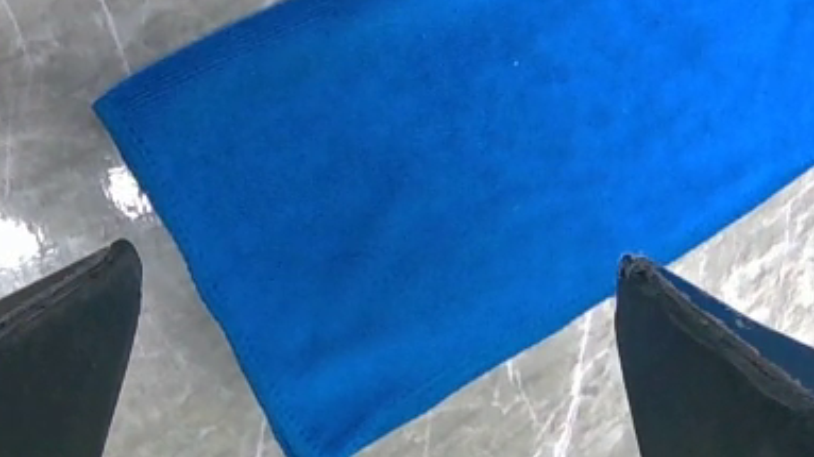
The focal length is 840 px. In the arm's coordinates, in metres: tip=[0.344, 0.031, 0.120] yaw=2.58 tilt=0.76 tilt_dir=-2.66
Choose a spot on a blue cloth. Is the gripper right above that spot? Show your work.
Blue cloth: pixel (407, 166)
Spot straight below the gripper: (236, 154)
Offset right in the picture ~ 0.054 m
Offset up in the picture ~ -0.009 m
Picture right, in the arm's axes = (cos(yaw), sin(yaw)) = (cos(2.58), sin(2.58)) = (-0.846, 0.533)
Picture up, in the arm's axes = (-sin(yaw), cos(yaw)) = (-0.533, -0.846)
Move = offset right * picture right + offset up * picture up = 0.054 * (-0.846, 0.533) + (-0.009) * (-0.533, -0.846) = (-0.041, 0.036) m
Target = tip + move = (0.344, 0.031) + (-0.041, 0.036) = (0.303, 0.067) m
Distance to move = sqrt((-0.041)**2 + 0.036**2) = 0.055 m
Lined up (within 0.02 m)? 0.055 >= 0.02, so no
